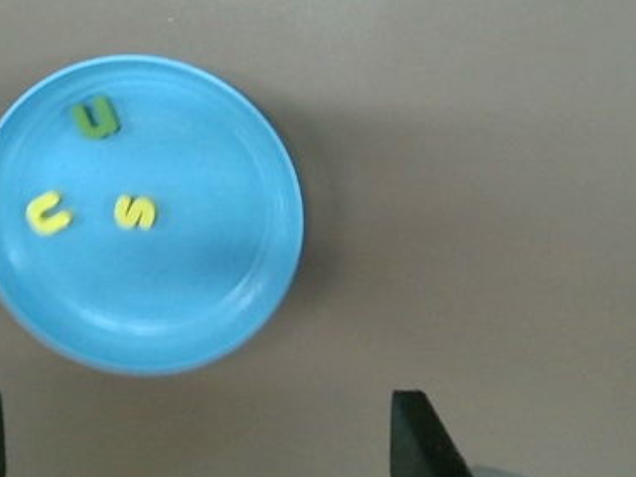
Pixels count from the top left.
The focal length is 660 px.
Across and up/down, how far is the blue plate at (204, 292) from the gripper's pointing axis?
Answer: left by 1.3 cm / down by 4.6 cm
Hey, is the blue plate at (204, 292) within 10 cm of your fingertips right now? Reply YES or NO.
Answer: NO
